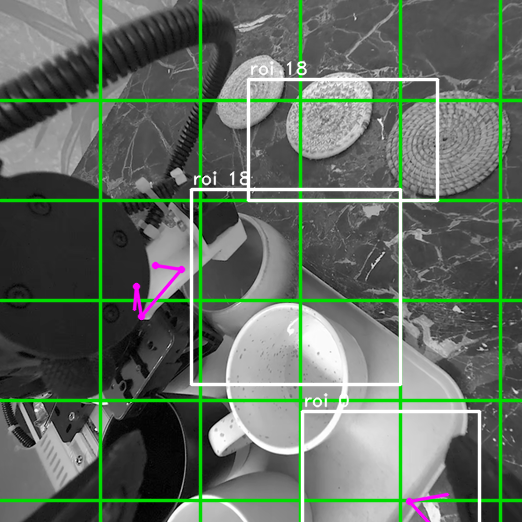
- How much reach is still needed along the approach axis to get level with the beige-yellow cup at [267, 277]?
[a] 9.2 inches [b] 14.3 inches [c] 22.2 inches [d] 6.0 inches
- [d] 6.0 inches
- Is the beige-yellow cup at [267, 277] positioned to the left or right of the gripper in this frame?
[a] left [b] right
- [a] left
